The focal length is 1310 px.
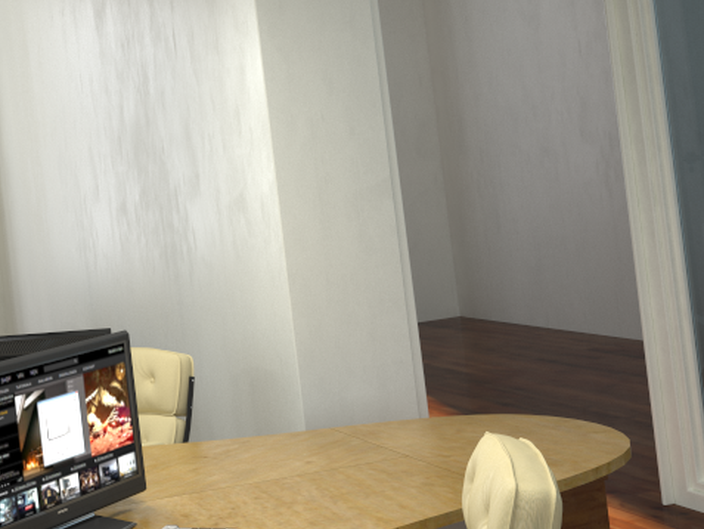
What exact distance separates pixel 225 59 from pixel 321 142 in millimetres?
654

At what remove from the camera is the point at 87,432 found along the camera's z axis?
390 centimetres

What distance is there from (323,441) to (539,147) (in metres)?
7.78

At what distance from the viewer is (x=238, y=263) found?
618 centimetres

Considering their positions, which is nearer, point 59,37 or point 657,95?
point 657,95

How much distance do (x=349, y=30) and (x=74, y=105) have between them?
340 centimetres

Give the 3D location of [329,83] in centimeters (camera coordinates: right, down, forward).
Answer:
(-10, -78, 573)

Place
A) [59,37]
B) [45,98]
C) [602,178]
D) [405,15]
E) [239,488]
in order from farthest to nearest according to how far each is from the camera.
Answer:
[405,15]
[602,178]
[45,98]
[59,37]
[239,488]

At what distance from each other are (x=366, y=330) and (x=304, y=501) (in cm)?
184

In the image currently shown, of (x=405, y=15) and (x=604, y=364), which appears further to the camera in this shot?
(x=405, y=15)

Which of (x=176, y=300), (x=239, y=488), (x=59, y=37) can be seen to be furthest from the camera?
(x=59, y=37)

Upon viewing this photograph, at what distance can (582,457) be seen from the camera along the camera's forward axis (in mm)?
4382

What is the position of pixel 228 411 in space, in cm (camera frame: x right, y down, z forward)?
(-62, 73, 658)

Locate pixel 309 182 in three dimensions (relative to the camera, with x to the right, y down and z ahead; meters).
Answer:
(-0.19, -0.35, 5.71)

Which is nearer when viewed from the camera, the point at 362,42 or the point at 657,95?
the point at 362,42

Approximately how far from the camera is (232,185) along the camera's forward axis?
6109mm

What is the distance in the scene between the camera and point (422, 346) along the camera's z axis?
39.8 ft

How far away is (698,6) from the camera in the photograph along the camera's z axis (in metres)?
5.99

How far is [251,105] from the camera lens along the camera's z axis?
5.76 meters

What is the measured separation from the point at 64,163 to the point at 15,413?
18.6 ft

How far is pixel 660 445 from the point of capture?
6.50m

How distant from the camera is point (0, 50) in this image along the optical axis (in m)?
10.7

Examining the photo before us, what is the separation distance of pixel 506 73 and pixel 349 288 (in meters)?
7.17
